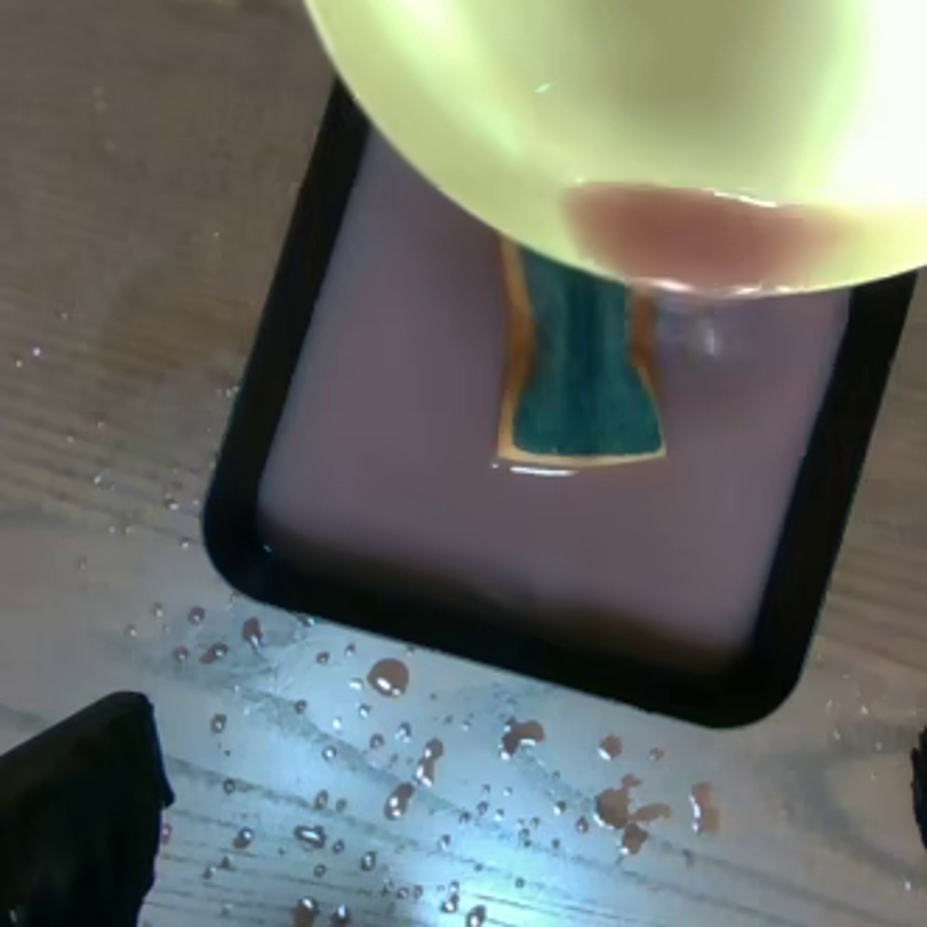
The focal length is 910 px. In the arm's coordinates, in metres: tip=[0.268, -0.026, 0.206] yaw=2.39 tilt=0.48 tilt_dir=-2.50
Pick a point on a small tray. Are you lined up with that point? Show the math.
Small tray: at (625, 659)
Where the gripper would land: (480, 534)
Offset right in the image ≈ 0.051 m
Offset up in the image ≈ -0.043 m
Image right, in the arm's axes = (cos(yaw), sin(yaw)) = (cos(2.39), sin(2.39)) = (-0.731, 0.683)
Image up, in the arm's axes = (-sin(yaw), cos(yaw)) = (-0.683, -0.731)
Move = offset right · image right + offset up · image up = 0.051 · (-0.731, 0.683) + (-0.043) · (-0.683, -0.731) = (-0.008, 0.066) m
New position = tip + move = (0.268, -0.026) + (-0.008, 0.066) = (0.260, 0.040) m
Distance to move = √((-0.008)² + 0.066²) = 0.066 m
Lined up (within 0.02 m)? 0.066 ≥ 0.02, so no
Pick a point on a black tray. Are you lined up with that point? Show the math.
Black tray: at (723, 698)
Where the gripper would land: (480, 534)
Offset right in the image ≈ 0.084 m
Offset up in the image ≈ -0.057 m
Image right, in the arm's axes = (cos(yaw), sin(yaw)) = (cos(2.39), sin(2.39)) = (-0.731, 0.683)
Image up, in the arm's axes = (-sin(yaw), cos(yaw)) = (-0.683, -0.731)
Move = offset right · image right + offset up · image up = 0.084 · (-0.731, 0.683) + (-0.057) · (-0.683, -0.731) = (-0.022, 0.099) m
New position = tip + move = (0.268, -0.026) + (-0.022, 0.099) = (0.246, 0.073) m
Distance to move = √((-0.022)² + 0.099²) = 0.101 m
Lined up (within 0.02 m)? 0.101 ≥ 0.02, so no
